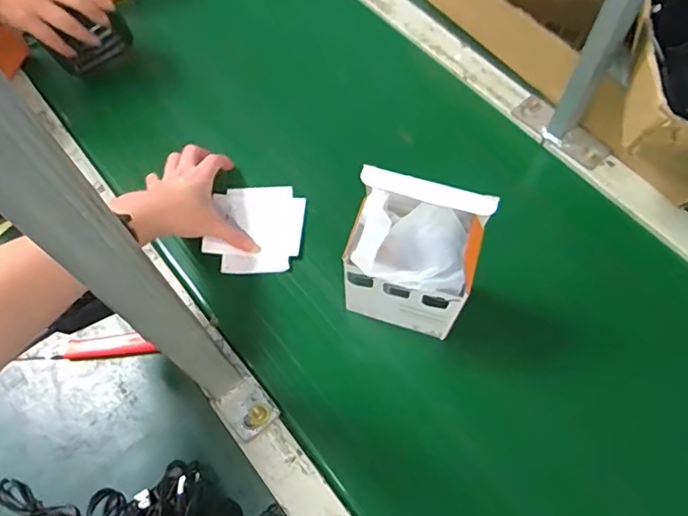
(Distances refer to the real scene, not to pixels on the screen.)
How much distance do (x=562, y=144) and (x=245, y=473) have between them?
0.458 m

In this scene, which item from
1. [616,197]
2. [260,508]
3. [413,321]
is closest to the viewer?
[260,508]

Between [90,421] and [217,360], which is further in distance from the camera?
[90,421]

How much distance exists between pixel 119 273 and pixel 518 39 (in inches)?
21.56

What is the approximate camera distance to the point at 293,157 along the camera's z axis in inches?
29.67

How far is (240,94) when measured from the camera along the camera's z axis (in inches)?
28.63

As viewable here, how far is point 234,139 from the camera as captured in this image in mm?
744

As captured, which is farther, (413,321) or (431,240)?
(413,321)

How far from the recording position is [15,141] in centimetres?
16.2

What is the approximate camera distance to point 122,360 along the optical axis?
471 millimetres

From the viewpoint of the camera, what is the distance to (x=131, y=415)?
1.465 feet

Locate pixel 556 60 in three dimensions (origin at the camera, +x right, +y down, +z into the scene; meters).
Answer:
(0.245, -0.227, 0.591)

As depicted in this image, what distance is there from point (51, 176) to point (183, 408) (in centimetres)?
31.6

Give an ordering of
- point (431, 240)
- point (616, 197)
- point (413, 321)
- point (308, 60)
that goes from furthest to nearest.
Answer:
point (308, 60) > point (616, 197) > point (413, 321) > point (431, 240)

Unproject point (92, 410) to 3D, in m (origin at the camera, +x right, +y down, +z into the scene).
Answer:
(-0.221, 0.134, 0.450)

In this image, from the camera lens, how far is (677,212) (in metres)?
0.520

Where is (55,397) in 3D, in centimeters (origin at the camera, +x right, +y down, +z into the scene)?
(-25.8, 12.5, 45.6)

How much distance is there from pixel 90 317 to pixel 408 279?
24.3 cm

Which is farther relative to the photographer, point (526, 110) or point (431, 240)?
point (526, 110)

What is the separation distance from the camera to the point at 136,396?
1.494ft

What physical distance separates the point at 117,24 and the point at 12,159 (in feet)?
1.751

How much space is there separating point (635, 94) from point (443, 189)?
0.746 ft

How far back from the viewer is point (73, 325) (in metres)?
0.382
